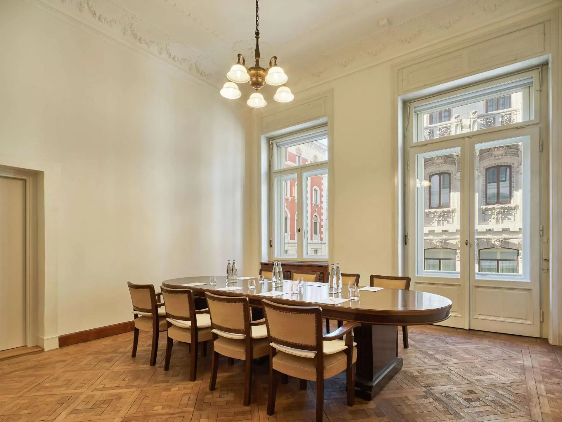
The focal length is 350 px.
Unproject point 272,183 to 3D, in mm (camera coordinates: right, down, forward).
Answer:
(-167, -570, 7218)

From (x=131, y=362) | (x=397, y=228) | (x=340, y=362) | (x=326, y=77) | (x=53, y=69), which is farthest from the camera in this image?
(x=326, y=77)

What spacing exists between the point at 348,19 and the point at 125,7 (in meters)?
3.02

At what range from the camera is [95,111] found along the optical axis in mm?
4699

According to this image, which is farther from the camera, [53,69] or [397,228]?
[397,228]

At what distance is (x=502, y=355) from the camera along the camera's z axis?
3588mm

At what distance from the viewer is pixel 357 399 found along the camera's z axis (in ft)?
8.68

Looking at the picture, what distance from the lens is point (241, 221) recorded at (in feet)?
22.6

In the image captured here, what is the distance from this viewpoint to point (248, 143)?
7.13m

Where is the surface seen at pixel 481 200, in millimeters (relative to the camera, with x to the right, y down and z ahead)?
(2691, -137, 4661)

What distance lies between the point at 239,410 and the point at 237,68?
292 cm

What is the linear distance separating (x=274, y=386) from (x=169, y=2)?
474cm

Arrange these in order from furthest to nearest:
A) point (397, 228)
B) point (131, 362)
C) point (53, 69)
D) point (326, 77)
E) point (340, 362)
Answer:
point (326, 77) > point (397, 228) > point (53, 69) > point (131, 362) > point (340, 362)

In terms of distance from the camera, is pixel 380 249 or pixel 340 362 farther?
pixel 380 249

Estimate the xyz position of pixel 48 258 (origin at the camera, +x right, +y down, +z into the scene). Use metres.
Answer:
(-2.69, 0.55, 4.15)

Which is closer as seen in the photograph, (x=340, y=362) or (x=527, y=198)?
(x=340, y=362)

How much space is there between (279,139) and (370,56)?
94.6 inches

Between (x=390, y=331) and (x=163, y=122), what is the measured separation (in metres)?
4.45

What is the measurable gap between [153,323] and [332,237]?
10.8 feet

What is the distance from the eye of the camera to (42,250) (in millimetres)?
4160

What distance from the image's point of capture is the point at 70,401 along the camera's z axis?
9.10ft

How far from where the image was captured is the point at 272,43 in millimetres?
5573

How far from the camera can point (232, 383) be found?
3005 millimetres
